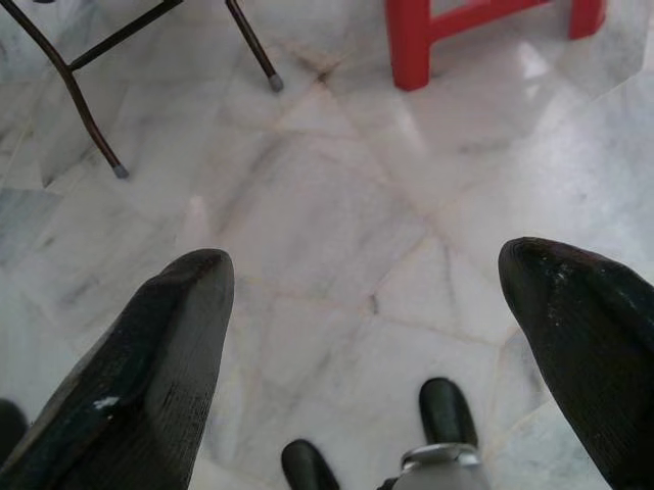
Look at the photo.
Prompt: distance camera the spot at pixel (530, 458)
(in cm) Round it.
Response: 57cm.

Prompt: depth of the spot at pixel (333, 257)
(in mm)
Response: 721mm.

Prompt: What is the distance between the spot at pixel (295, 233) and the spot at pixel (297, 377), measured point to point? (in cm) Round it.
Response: 25cm.

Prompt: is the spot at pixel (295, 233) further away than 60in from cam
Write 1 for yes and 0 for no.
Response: 0

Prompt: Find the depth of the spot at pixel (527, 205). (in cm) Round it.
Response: 65cm.

